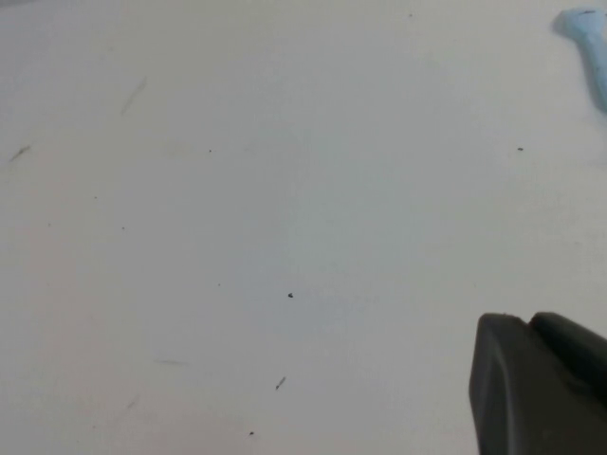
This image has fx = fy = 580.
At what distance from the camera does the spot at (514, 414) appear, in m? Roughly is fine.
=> 0.08 m.
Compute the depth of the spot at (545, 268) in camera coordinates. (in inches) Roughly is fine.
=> 11 in.
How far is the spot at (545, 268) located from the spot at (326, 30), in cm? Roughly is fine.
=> 34 cm.
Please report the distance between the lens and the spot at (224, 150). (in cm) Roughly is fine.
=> 42 cm.
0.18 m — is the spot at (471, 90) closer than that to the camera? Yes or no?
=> No.
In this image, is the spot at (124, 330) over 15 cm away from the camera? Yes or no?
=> Yes.
